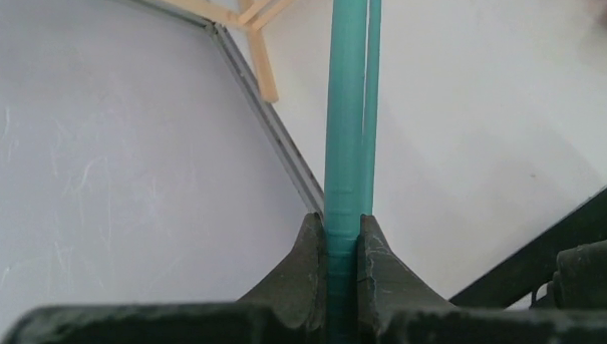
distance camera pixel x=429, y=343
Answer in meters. Around 0.032 meters
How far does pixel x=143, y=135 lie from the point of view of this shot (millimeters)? Around 572 millimeters
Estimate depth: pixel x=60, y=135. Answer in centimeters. Around 49.2 centimeters
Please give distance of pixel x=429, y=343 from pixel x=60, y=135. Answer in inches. Around 21.1 inches
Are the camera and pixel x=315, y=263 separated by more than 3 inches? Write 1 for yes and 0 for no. 1
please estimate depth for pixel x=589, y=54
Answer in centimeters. Around 39.4 centimeters
